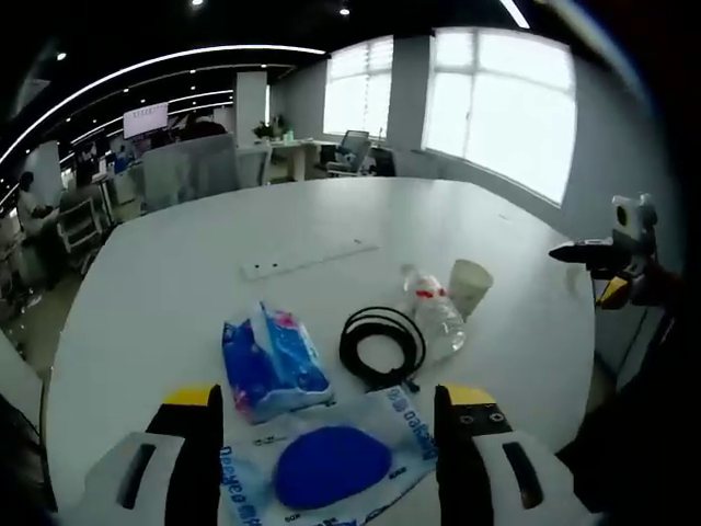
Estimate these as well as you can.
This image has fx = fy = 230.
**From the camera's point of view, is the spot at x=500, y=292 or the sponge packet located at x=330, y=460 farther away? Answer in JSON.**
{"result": "spot at x=500, y=292"}

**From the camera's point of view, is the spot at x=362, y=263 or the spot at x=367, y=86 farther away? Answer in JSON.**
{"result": "spot at x=367, y=86"}

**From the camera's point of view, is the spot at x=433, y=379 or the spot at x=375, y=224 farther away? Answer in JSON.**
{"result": "spot at x=375, y=224"}

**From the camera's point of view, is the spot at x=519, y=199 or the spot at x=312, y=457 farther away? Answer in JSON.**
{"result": "spot at x=519, y=199"}

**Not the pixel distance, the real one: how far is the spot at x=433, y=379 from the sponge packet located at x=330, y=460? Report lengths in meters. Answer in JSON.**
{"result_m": 0.16}

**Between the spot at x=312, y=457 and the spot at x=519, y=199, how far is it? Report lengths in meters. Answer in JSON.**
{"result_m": 2.49}

